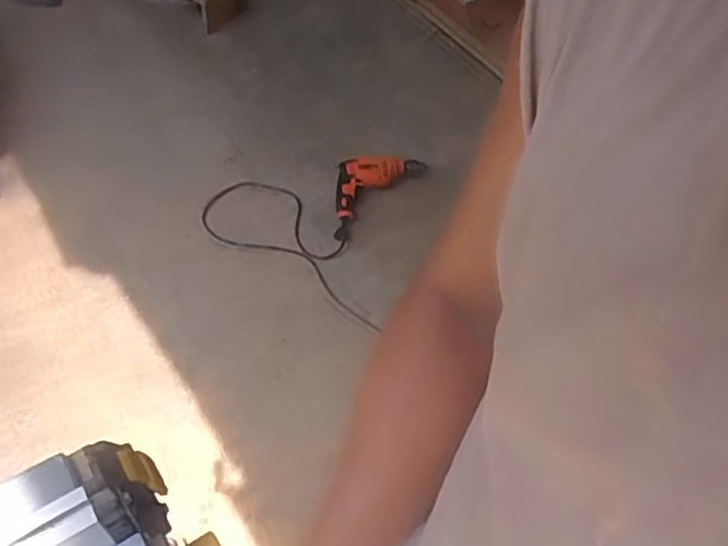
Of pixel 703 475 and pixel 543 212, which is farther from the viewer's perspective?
pixel 543 212

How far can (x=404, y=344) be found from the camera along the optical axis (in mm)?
411

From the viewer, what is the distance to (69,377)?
4.939ft

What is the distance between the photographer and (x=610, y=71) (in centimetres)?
22.8

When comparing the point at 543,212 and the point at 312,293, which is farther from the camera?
the point at 312,293

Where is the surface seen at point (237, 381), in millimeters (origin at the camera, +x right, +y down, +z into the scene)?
(-290, 249, 1442)

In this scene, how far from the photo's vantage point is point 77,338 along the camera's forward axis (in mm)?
1550

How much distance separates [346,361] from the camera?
1470 mm

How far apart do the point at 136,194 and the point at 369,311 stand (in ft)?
2.332

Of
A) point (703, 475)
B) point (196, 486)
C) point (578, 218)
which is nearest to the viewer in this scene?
point (703, 475)

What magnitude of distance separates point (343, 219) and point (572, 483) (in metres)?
1.477

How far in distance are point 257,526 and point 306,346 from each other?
0.401 m

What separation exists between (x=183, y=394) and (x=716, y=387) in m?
1.392

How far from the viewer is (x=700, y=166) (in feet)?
0.604

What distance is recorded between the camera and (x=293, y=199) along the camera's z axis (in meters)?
1.687

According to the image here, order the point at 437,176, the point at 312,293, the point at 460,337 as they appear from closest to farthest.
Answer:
the point at 460,337 → the point at 312,293 → the point at 437,176

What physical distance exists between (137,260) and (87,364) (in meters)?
0.289

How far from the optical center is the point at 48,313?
159.7cm

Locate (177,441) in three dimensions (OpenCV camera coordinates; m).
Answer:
(-0.416, 0.376, 1.405)

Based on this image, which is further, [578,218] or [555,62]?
[555,62]

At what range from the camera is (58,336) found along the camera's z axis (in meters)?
1.555

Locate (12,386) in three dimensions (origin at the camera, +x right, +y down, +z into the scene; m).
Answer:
(-0.826, 0.267, 1.480)

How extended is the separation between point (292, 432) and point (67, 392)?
0.555 metres
